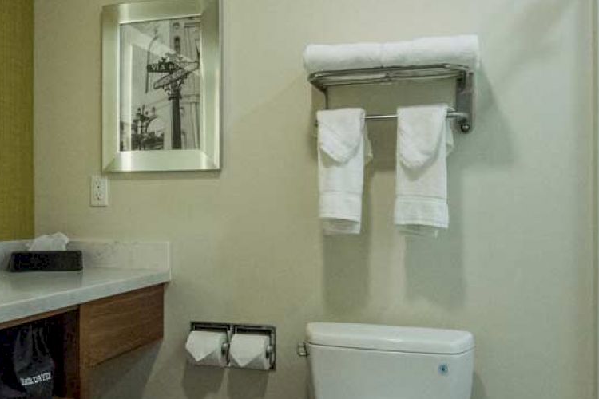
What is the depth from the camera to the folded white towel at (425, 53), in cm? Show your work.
Edges: (382, 48), (480, 52)
True size across the line of sight ≈ 24.0 cm
Apparent size = √((480 - 382)² + (52 - 48)²) = 98 px
Focal length ≈ 760 px
Distance from the camera = focal length · true size / apparent size = 760 · 24.0 / 98 = 186.1 cm
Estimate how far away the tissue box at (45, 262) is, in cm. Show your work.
Edges: (7, 261), (83, 261)
True size across the line of sight ≈ 22.2 cm
Apparent size = 83 - 7 = 76 px
Distance from the camera = focal length · true size / apparent size = 760 · 22.2 / 76 = 222.0 cm
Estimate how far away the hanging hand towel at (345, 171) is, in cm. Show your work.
Edges: (341, 108), (344, 234)
True size across the line of sight ≈ 32.7 cm
Apparent size = √((344 - 341)² + (234 - 108)²) = 126 px
Distance from the camera = focal length · true size / apparent size = 760 · 32.7 / 126 = 197.2 cm
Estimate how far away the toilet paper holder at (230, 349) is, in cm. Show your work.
Edges: (184, 342), (276, 350)
True size across the line of sight ≈ 27.0 cm
Apparent size = √((276 - 184)² + (350 - 342)²) = 92 px
Distance from the camera = focal length · true size / apparent size = 760 · 27.0 / 92 = 223.0 cm
